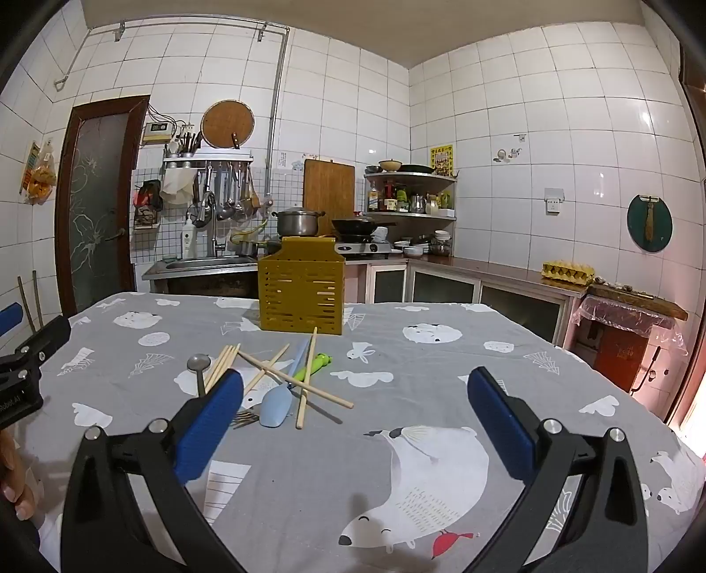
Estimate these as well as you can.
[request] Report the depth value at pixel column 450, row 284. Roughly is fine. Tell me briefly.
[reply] The depth of pixel column 450, row 284 is 150 cm.
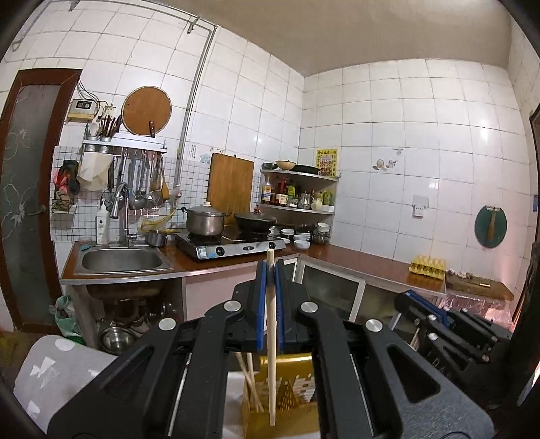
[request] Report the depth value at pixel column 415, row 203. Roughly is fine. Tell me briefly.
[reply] The depth of pixel column 415, row 203 is 143 cm.
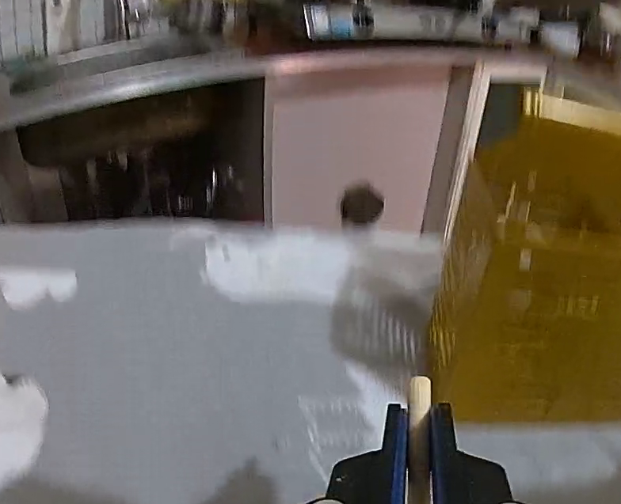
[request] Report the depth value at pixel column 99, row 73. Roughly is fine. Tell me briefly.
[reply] The depth of pixel column 99, row 73 is 87 cm.
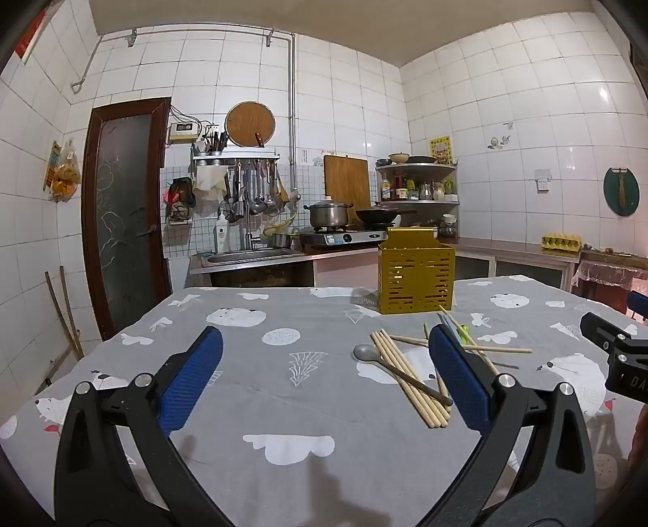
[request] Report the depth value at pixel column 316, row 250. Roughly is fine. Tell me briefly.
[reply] The depth of pixel column 316, row 250 is 138 cm.
